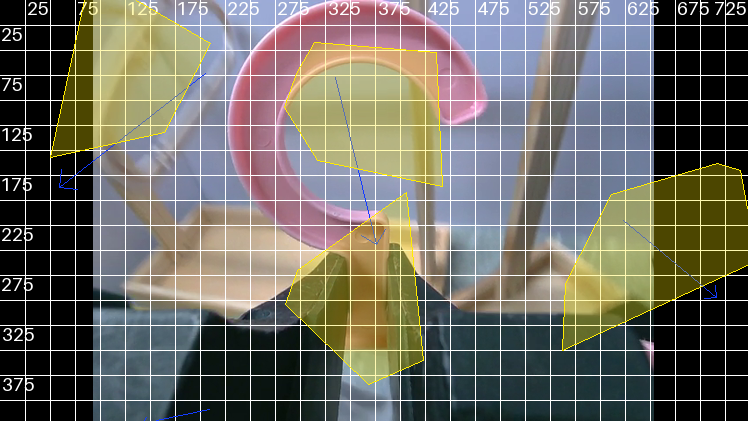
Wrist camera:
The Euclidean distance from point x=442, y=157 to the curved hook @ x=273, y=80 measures 0.558 meters.
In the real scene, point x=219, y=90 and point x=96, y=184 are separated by 0.277 meters, point to point.
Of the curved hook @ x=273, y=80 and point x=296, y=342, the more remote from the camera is the curved hook @ x=273, y=80.
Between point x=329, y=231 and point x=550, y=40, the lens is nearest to point x=329, y=231.
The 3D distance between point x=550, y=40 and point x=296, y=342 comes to 0.349 meters.
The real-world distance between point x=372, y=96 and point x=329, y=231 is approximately 0.516 meters.
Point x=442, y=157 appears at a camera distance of 0.633 meters.
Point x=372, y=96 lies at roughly 0.592 meters from the camera.
